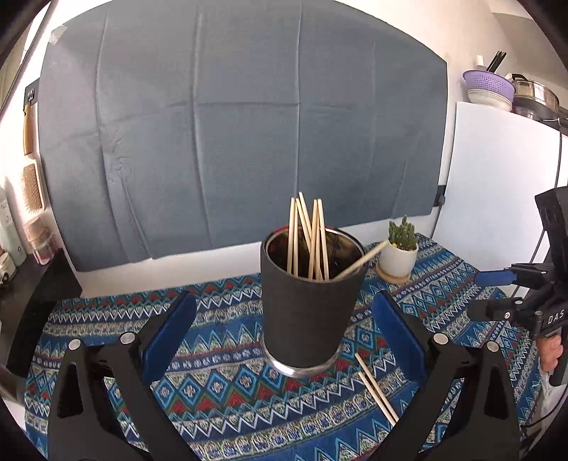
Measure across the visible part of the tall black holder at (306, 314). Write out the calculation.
True size ≈ 9.1 cm
Opposite edges: (262, 302), (355, 302)
Apparent size = 355 - 262 = 93 px
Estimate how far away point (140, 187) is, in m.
0.354
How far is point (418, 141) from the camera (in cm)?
54.0
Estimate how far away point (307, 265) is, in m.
0.250
